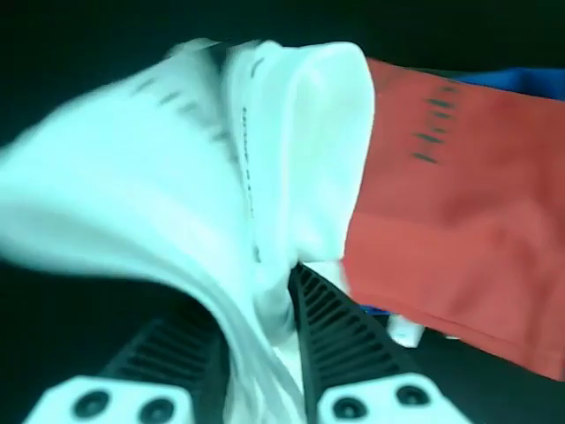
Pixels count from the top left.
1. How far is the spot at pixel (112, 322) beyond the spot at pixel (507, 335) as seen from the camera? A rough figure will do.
6cm
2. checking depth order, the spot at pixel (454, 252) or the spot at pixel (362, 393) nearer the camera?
the spot at pixel (362, 393)
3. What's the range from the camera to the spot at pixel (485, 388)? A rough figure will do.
29cm
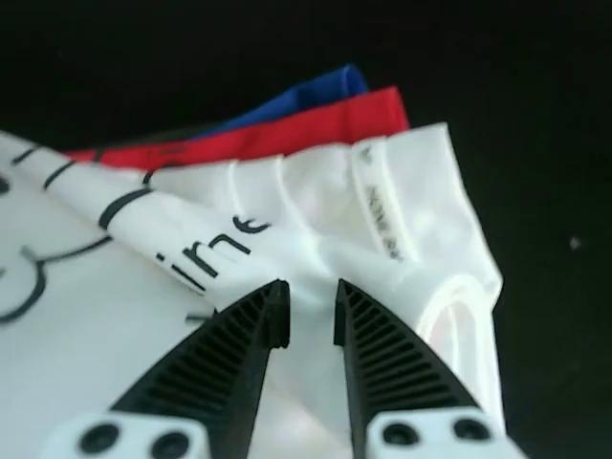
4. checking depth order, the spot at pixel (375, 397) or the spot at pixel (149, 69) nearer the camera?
the spot at pixel (375, 397)
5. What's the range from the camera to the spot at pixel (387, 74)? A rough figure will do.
26cm
